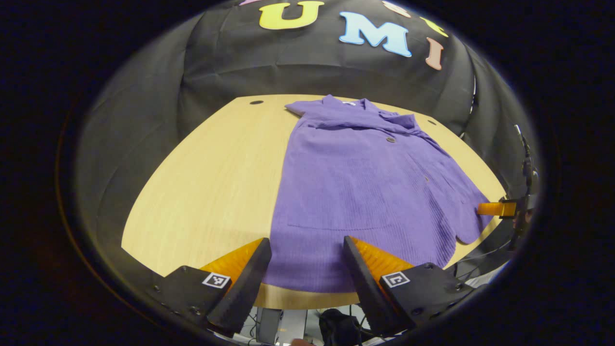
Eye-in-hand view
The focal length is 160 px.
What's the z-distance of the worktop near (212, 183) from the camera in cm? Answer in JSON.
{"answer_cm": 21.5}

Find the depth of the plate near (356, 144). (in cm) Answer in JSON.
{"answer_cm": null}

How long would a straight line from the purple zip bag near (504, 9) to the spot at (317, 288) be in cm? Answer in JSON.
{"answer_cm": null}

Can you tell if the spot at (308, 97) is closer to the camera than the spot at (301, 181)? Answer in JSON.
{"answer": false}

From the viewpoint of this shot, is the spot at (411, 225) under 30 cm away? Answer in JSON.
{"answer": true}

